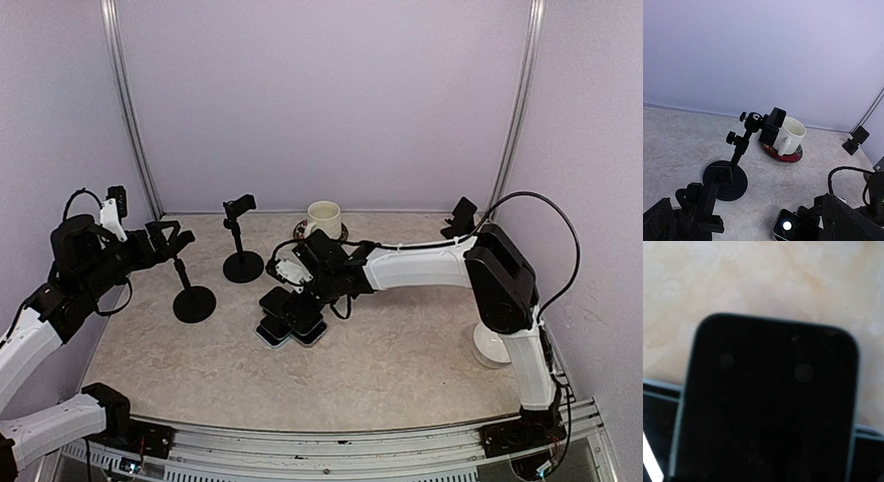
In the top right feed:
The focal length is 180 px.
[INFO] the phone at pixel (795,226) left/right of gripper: right
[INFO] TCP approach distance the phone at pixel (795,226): 13 centimetres
